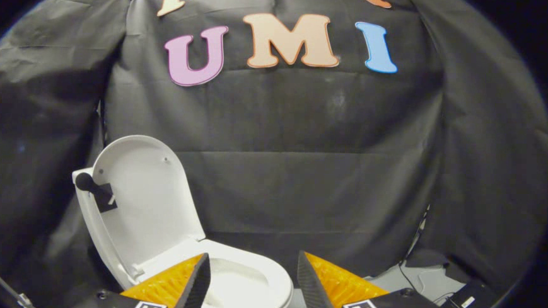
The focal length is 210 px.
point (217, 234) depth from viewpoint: 32 inches
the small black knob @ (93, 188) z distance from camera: 12 inches
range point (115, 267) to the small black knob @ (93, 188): 10 inches
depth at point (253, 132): 31 inches
